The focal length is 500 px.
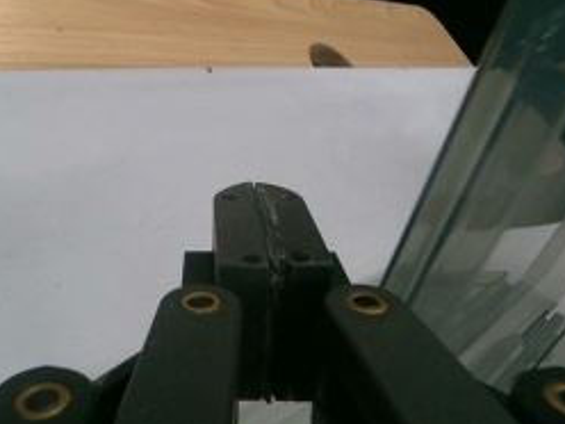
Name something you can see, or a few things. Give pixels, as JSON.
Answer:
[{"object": "lid", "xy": [543, 162]}]

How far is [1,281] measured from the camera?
136 millimetres

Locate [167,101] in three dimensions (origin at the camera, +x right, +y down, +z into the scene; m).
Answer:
(-0.052, -0.050, 0.219)

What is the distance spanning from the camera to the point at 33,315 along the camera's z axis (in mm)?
137

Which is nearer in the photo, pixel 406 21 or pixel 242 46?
pixel 242 46

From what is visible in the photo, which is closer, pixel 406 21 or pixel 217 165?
pixel 217 165

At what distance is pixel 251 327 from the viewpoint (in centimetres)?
8.2

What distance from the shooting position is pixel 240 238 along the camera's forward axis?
0.293ft

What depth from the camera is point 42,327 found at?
13.7 centimetres

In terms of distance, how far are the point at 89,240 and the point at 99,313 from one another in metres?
0.026

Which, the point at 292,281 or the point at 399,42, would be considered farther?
the point at 399,42

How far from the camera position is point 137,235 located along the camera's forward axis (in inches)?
6.85

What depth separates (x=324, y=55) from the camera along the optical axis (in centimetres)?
37.8

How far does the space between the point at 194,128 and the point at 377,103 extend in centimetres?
15.8

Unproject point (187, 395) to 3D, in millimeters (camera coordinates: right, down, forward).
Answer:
(-11, 21, 54)

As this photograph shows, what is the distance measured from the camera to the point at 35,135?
168 millimetres

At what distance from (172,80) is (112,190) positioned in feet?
0.244

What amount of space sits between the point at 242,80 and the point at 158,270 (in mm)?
129
